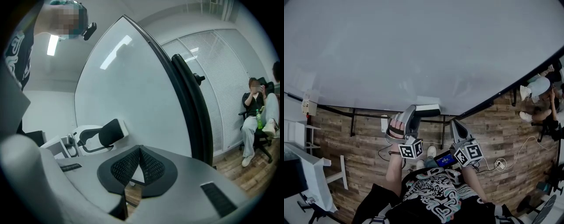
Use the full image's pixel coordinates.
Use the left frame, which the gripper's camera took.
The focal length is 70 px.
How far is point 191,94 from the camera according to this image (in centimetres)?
8.9

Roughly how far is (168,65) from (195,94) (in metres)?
0.074

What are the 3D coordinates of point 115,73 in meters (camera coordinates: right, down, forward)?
(-0.081, -0.126, 0.190)

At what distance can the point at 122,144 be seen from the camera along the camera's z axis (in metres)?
0.187

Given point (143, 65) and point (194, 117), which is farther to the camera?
point (143, 65)

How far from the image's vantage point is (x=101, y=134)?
0.595 feet

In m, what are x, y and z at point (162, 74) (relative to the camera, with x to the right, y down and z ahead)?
(0.044, -0.073, 0.118)

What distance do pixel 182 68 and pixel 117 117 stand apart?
196 millimetres

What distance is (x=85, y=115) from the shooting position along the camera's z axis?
14.62 inches

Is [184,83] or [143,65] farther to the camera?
[143,65]

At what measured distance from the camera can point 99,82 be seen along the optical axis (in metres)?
0.250

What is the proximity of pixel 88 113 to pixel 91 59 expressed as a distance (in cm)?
39.0

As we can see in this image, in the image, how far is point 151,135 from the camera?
0.451 feet

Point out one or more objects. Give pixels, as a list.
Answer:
- seated person (256, 115)

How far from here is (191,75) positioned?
8.3cm

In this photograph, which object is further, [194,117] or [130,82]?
[130,82]

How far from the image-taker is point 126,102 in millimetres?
168

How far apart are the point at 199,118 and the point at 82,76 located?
813mm
